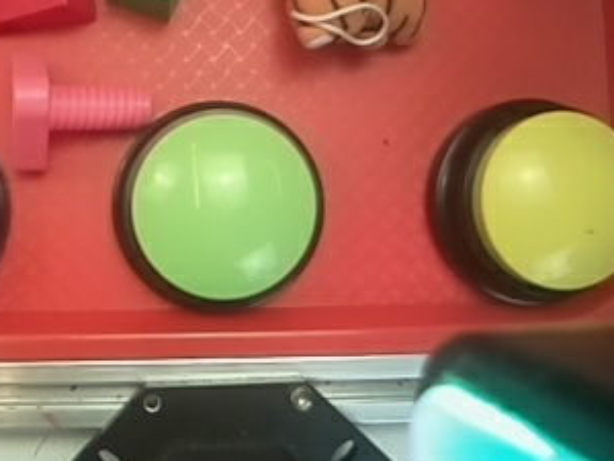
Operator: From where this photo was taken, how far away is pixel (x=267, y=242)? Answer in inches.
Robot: Roughly 10.1 in
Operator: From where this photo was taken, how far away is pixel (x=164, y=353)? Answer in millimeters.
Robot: Roughly 273 mm
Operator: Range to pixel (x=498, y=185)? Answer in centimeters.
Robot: Roughly 27.9 cm
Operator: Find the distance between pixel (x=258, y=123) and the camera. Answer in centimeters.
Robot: Roughly 25.8 cm
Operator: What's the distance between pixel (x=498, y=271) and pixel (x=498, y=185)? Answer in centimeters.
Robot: Roughly 3.5 cm
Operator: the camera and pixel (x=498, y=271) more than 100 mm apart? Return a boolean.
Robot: True
